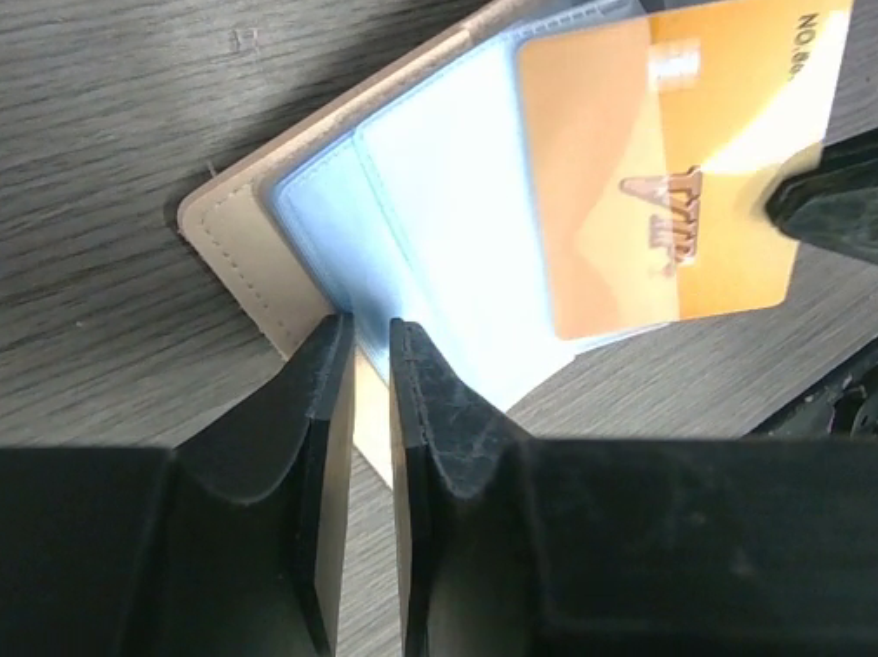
<question>To center the gripper on the orange-yellow credit card, go left or right?</question>
<answer>right</answer>
<question>Along the tool's pointing axis, how far past the tip is the orange-yellow credit card? Measure in centimeters. Number only.</question>
<answer>2.4</answer>
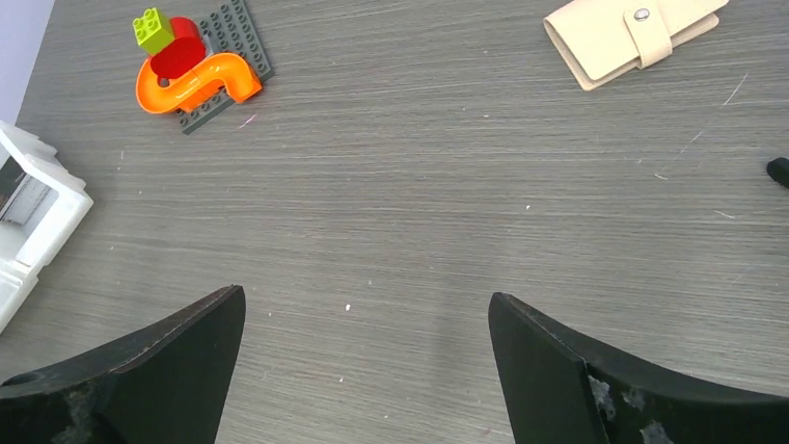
<question>To center the gripper on the card holder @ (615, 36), go left or right?</question>
<answer>right</answer>
<question>Along the tool's pointing axis, how far past the tip is the card holder? Measure in centimeters. Number only.</question>
<answer>26.9</answer>
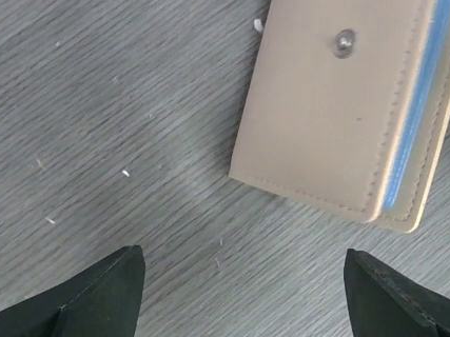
<question>To center the gripper on the card holder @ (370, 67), go left or right?</question>
<answer>right</answer>
<question>Along the tool's pointing axis, how far past the tip is the card holder? Measure in centimeters. Number only.</question>
<answer>4.5</answer>
